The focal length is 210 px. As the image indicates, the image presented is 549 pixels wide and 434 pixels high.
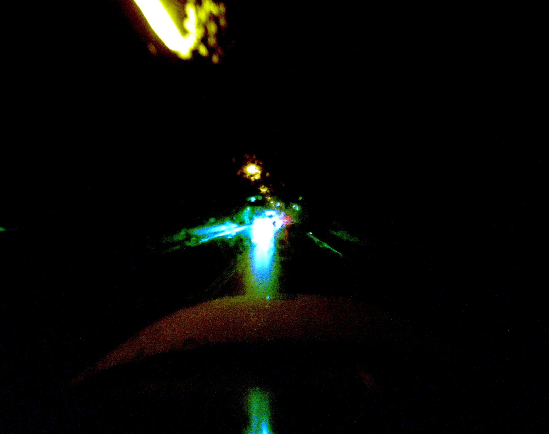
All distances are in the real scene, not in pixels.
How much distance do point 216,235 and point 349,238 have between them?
10297 millimetres

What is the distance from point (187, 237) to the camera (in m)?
14.5

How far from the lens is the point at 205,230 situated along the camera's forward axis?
1830cm

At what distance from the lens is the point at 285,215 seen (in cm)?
2609

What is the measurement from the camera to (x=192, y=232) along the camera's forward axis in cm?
1546

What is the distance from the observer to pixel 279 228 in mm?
26092

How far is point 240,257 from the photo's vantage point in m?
7.56

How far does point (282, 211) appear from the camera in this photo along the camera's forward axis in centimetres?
2619

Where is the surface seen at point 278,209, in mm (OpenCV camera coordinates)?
(50, -817, 26079)

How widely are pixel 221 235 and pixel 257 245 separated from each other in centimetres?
767

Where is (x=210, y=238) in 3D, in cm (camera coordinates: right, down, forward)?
(-497, 164, 1500)

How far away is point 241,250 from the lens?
29.3ft

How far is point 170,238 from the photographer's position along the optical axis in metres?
12.2

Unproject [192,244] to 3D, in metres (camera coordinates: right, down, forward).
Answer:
(-4.94, 1.62, 11.75)
